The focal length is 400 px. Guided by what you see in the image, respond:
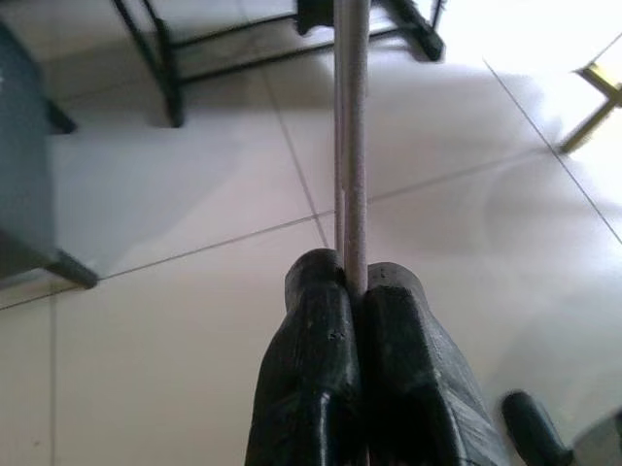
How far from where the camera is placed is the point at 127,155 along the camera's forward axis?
3.121 feet

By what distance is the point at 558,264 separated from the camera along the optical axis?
82.2 centimetres

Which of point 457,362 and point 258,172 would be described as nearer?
point 457,362

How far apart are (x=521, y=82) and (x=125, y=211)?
3.410ft

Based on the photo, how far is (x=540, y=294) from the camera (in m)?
0.801

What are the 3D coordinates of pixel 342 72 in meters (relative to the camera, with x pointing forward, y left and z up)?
(0.068, -0.005, 0.028)

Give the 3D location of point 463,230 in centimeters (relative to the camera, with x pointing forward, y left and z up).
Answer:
(84.8, -32.2, 1.1)

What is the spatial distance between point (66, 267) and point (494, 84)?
1.083m

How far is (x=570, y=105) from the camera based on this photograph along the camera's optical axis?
97.7 cm

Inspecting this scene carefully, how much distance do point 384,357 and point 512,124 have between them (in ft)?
3.462

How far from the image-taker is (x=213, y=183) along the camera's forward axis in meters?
0.909

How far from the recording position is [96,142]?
97.4 cm

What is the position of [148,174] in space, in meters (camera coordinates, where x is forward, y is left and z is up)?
(0.927, 0.393, 0.146)

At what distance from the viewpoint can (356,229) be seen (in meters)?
0.076

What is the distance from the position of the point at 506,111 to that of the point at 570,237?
35.1 centimetres

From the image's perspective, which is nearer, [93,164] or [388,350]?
[388,350]

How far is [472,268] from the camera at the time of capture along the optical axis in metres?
0.819

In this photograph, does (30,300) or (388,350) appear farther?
(30,300)

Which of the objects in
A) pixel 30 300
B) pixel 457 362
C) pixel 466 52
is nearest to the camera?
pixel 457 362

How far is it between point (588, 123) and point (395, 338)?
3.319ft

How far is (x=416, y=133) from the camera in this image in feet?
3.127

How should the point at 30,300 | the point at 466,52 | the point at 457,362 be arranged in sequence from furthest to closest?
the point at 466,52 → the point at 30,300 → the point at 457,362

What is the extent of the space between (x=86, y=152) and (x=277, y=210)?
1.667 feet
